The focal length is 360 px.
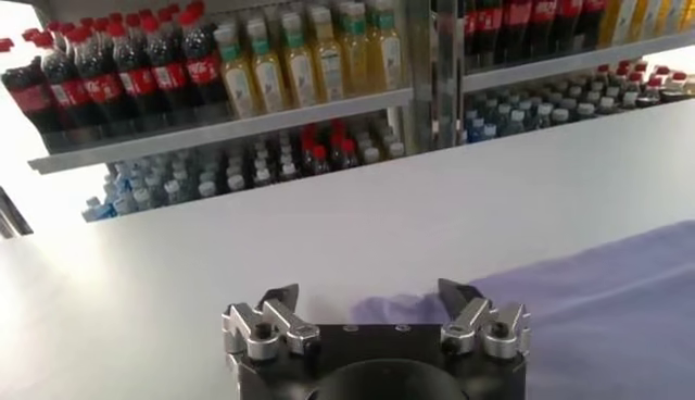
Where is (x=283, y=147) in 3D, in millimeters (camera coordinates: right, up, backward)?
(-194, 162, -1037)

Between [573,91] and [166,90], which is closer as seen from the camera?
[166,90]

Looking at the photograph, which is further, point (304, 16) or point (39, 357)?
point (304, 16)

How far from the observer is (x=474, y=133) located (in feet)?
3.373

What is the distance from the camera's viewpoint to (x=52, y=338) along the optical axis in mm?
237

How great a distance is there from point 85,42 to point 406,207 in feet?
2.655

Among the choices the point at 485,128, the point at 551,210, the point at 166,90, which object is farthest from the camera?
the point at 485,128

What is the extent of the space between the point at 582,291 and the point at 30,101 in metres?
1.003

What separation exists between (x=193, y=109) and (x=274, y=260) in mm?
675

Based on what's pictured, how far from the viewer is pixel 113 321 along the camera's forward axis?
9.60 inches

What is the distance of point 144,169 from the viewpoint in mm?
1013

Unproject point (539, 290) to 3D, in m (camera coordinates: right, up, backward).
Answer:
(0.119, -0.055, -0.223)

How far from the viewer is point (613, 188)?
0.303 meters

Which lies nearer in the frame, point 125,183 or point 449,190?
point 449,190

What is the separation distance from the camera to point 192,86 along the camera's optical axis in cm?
80.4

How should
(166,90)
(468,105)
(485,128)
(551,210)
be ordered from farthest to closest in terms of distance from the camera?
(468,105), (485,128), (166,90), (551,210)

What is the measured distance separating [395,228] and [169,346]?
18.0 cm

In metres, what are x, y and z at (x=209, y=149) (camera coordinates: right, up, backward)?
(-0.428, 0.162, -1.075)

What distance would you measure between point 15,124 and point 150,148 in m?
0.298

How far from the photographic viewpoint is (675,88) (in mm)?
1018

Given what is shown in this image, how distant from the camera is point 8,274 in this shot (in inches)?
11.94

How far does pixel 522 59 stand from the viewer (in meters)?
0.922

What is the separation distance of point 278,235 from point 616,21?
108.1 centimetres
